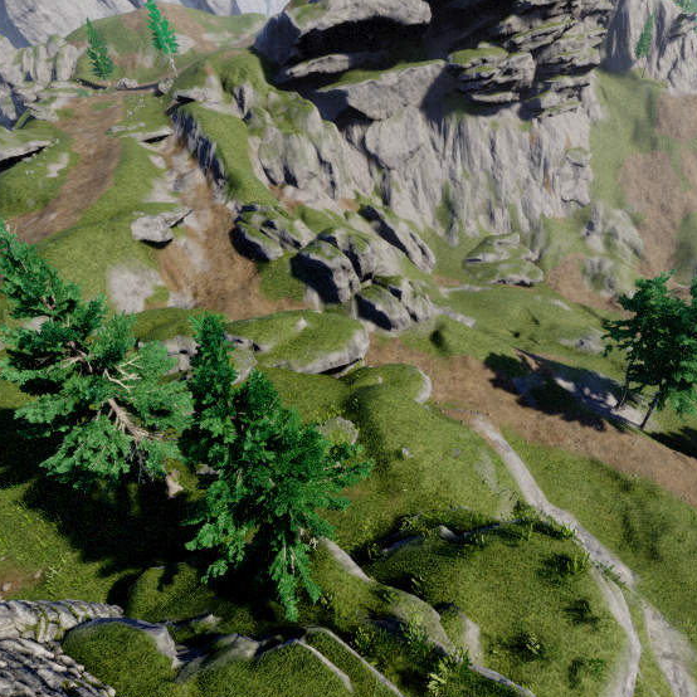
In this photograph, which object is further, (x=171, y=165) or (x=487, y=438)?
(x=171, y=165)

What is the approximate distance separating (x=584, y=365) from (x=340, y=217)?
118 ft

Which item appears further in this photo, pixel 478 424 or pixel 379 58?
pixel 379 58

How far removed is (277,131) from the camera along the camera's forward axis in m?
55.7

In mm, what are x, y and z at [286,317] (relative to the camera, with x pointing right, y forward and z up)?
(-4106, 26876, 2061)

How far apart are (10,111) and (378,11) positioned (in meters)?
68.1

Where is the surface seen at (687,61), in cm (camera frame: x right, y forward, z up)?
(6097, 6960, 5163)

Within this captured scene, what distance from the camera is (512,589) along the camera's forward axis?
12.3m

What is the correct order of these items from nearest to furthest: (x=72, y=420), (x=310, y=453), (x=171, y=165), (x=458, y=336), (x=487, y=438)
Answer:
(x=310, y=453) → (x=72, y=420) → (x=487, y=438) → (x=458, y=336) → (x=171, y=165)

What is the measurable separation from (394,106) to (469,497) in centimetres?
6235

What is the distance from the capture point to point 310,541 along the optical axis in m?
13.3

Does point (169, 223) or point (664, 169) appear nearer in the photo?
point (169, 223)

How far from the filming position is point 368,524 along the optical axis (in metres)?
17.0

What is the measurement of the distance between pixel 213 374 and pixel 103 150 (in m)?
56.2

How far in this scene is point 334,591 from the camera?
11.5m

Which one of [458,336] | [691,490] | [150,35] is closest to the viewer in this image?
[691,490]

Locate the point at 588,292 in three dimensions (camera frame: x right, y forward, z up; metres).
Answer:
(36.01, 59.27, 8.40)

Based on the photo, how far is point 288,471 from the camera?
10444 mm

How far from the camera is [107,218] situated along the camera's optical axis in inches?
1564

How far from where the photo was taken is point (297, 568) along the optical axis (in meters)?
11.0

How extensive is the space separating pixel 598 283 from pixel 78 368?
66114 mm

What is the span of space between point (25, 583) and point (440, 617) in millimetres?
15701

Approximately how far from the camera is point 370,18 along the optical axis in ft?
186
